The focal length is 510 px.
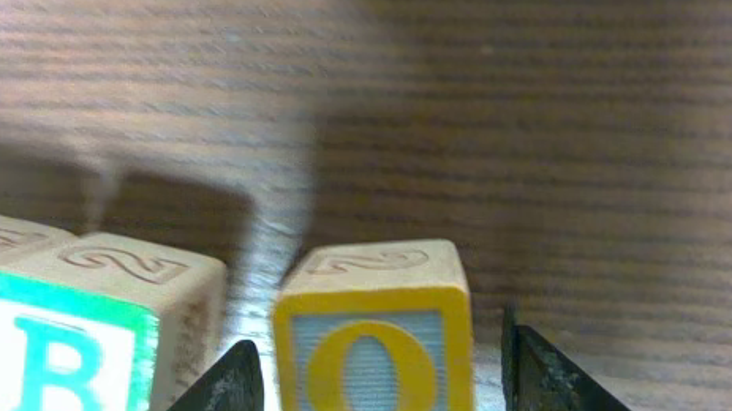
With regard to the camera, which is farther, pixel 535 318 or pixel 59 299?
pixel 535 318

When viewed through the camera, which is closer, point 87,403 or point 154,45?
point 87,403

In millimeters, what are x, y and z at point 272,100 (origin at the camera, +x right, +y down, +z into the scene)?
(-19, -21, 103)

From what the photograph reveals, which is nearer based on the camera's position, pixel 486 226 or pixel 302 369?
pixel 302 369

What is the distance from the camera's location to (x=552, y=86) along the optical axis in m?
0.097

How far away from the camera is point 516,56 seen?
0.097 metres

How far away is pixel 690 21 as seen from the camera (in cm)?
9.3

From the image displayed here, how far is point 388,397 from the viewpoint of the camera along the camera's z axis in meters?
0.076

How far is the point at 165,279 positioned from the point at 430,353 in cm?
4.8

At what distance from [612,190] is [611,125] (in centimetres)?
1.3

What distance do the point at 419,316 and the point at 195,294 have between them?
4.2cm

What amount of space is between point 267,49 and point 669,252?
8.9 cm

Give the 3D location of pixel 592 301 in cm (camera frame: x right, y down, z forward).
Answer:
(4.5, 1.9, 10.2)

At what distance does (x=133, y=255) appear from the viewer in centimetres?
9.8

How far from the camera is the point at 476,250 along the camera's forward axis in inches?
4.06

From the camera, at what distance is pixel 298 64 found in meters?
0.101

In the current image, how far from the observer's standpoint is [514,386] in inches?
3.42

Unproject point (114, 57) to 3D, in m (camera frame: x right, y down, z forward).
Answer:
(-0.051, -0.030, 0.105)

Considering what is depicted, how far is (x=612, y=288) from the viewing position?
0.333ft

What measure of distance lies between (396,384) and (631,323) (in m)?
0.056

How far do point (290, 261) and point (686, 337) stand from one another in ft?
0.267
